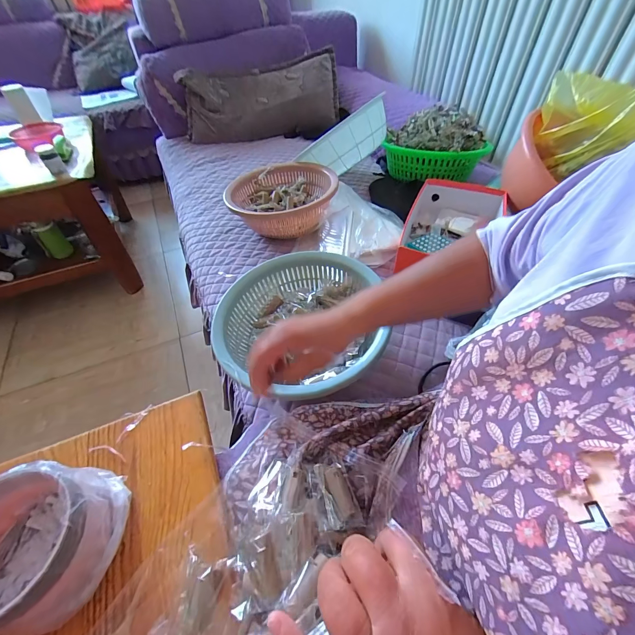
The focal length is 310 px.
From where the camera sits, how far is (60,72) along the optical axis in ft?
6.085

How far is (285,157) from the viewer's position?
1.168 metres

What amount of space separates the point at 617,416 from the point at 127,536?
43.5 cm

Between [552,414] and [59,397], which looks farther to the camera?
[59,397]

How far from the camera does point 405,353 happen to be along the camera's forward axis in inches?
22.42

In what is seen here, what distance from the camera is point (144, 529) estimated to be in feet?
1.105

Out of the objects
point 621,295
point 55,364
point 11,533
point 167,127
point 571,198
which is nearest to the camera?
point 621,295

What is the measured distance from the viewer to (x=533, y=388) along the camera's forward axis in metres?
0.180

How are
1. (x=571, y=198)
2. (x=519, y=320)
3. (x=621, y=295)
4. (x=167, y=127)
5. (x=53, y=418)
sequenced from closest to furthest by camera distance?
(x=621, y=295)
(x=519, y=320)
(x=571, y=198)
(x=53, y=418)
(x=167, y=127)

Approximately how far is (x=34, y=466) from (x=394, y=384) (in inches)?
18.66

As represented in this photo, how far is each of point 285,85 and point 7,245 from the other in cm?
126.7

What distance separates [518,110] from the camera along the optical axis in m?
1.067

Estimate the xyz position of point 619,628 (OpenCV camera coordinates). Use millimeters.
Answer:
(118, 122, 122)

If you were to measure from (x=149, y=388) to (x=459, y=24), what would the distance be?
1.805 metres

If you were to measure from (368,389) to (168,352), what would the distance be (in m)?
0.887

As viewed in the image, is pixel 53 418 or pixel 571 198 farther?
pixel 53 418

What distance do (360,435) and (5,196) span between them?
130.5 cm

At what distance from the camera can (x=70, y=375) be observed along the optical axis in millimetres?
1094

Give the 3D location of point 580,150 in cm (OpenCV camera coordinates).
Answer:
(53.0, -33.5, 62.5)

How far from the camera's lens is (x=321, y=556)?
28.2 centimetres

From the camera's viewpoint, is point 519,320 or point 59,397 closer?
point 519,320

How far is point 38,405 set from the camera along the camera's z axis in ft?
3.379

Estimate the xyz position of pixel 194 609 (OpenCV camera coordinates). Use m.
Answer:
(-0.113, 0.266, 0.283)
